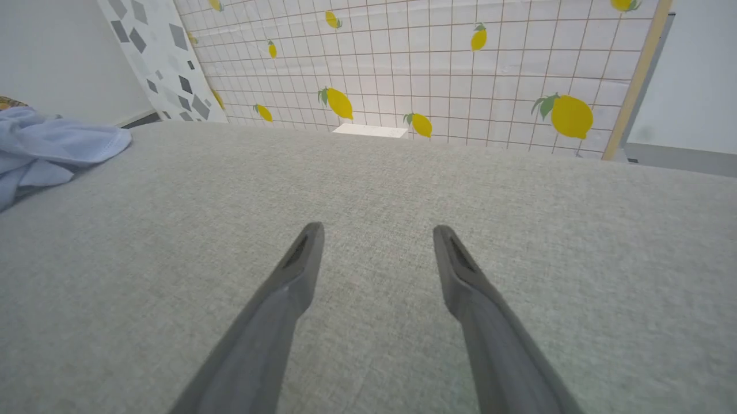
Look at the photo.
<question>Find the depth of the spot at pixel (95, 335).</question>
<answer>11.8 cm.</answer>
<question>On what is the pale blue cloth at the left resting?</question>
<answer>The pale blue cloth is resting on the grey speckled surface.</answer>
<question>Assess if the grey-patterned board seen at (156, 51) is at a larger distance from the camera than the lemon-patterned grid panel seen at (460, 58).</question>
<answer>Yes.</answer>
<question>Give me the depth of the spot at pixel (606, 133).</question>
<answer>57.8 cm.</answer>
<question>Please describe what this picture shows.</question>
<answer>The picture shows two dark gripper fingers over a largely empty grey surface, with a pale blue cloth at the left and a lemon-patterned grid panel along the back.</answer>
